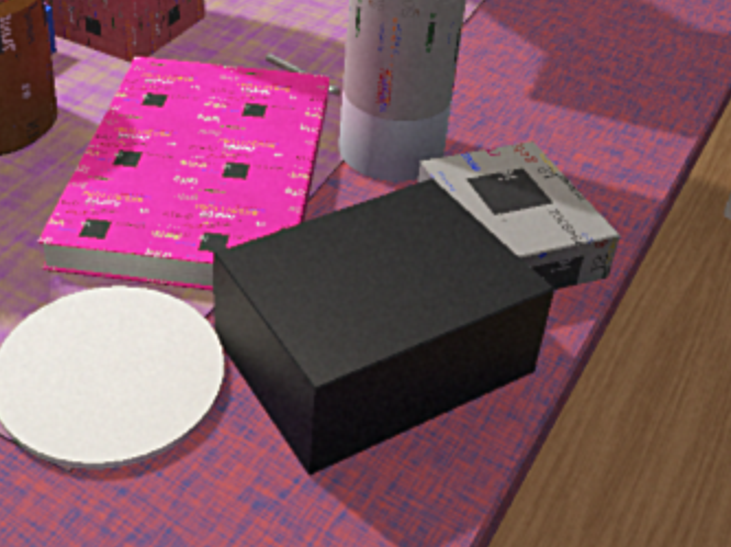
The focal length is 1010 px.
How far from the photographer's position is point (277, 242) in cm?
43.7

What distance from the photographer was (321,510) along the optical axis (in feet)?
1.324

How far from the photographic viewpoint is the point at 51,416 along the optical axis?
1.364 ft

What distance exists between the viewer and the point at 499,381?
452 mm

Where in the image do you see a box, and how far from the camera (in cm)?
(530, 211), 50.4 cm

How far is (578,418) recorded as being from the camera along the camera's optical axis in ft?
4.321

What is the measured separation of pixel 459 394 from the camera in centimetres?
44.0

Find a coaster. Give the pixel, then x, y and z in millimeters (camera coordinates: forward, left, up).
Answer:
[106, 376], at (433, 111, -43)

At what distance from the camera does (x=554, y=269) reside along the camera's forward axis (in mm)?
494
